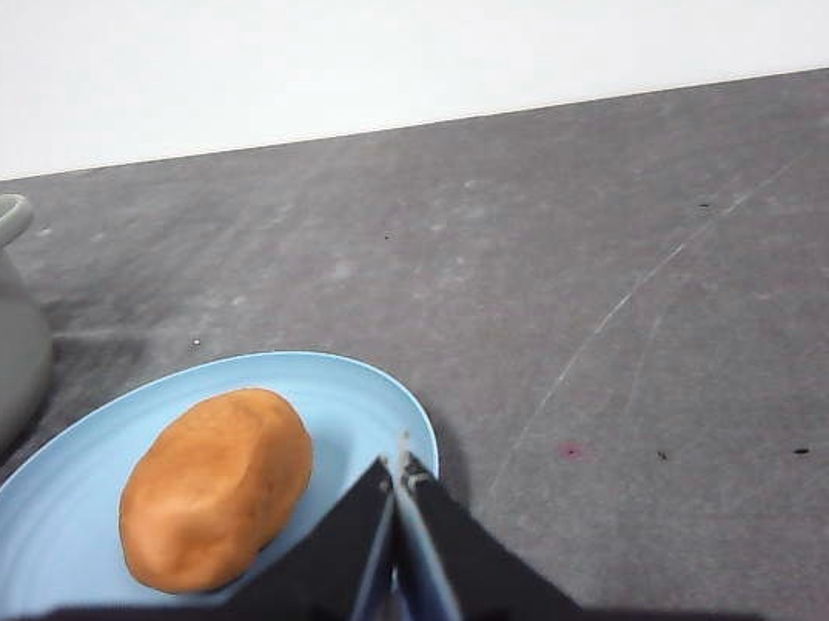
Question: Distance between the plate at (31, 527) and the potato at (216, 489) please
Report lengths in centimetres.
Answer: 12.0 centimeters

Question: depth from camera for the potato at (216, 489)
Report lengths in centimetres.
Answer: 24.5 centimeters

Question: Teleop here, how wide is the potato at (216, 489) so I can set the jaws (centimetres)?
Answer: 5.9 centimeters

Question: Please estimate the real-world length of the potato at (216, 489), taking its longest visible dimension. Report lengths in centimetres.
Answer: 8.6 centimeters

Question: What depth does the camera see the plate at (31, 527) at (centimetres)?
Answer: 30.9 centimeters

